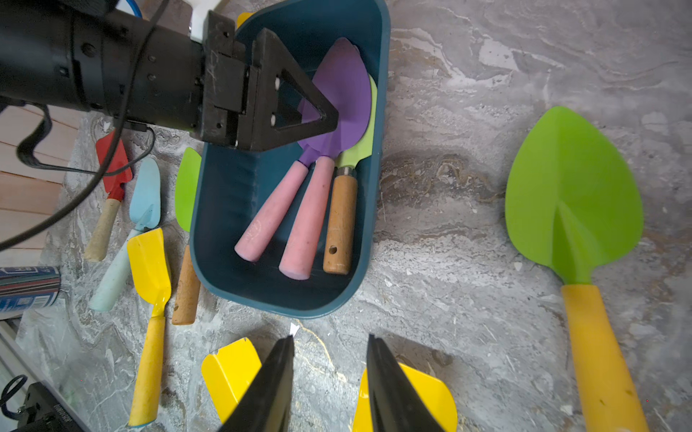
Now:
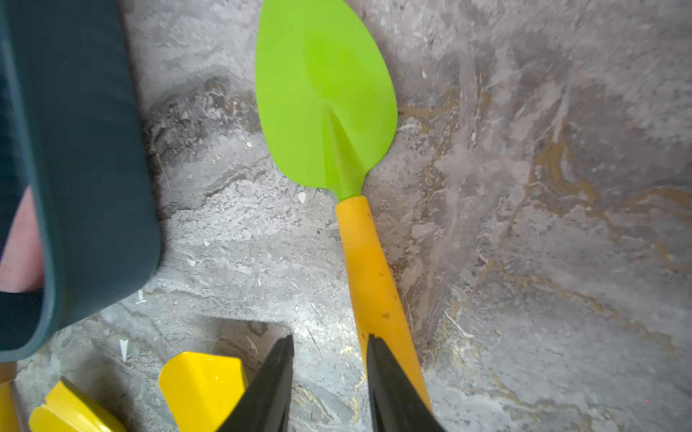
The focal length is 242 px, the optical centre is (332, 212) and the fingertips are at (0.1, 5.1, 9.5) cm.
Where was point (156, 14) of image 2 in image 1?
[413, 98]
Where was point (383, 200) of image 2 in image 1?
[604, 293]
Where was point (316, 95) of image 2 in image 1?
[561, 196]
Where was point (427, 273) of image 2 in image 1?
[640, 368]
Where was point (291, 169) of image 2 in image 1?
[521, 243]
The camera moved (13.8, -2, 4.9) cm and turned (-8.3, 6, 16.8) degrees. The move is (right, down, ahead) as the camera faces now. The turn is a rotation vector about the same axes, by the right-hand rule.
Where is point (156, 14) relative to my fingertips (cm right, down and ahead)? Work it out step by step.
In image 1: (413, 98)
Lens distortion: small
Without the rotation = (413, 98) rotated by (8.3, -6, -16.8) degrees = (348, 39)
Disparity in x = 348 − 156 = 192 px
Pixels from centre = 348 − 332 = 16 px
Depth = (focal length × move right − pixels from centre × move ahead) / disparity = (242 × 13.8 − 16 × 4.9) / 192 = (3339.6 − 78.4) / 192 = 3261.2 / 192 = 17.0 cm
Right of the camera ≈ -12.3 cm
Down from the camera ≈ -13.0 cm
Offset = (right, down, depth) − fingertips = (-12.3, -13.0, 17.0) − (0.1, 5.1, 9.5) = (-12.4, -18.1, 7.5) cm
If I closed now, would that point be between the fingertips? no
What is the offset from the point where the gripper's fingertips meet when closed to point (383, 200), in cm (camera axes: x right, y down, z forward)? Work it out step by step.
In image 1: (604, 293)
Lens distortion: small
Without the rotation = (604, 293) rotated by (8.3, -6, -16.8) degrees = (555, 182)
Disparity in x = 555 − 383 = 172 px
Pixels from centre = 555 − 332 = 223 px
Depth = (focal length × move right − pixels from centre × move ahead) / disparity = (242 × 13.8 − 223 × 4.9) / 172 = (3339.6 − 1092.7) / 172 = 2246.9 / 172 = 13.1 cm
Right of the camera = (x − centre x) × depth / focal length = (383 − 332) × 13.1 / 242 = 2.8 cm
Down from the camera = (y − centre y) × depth / focal length = (200 − 212) × 13.1 / 242 = -0.6 cm
Offset = (right, down, depth) − fingertips = (2.8, -0.6, 13.1) − (0.1, 5.1, 9.5) = (2.7, -5.7, 3.6) cm
If I closed now, would that point be between the fingertips? no
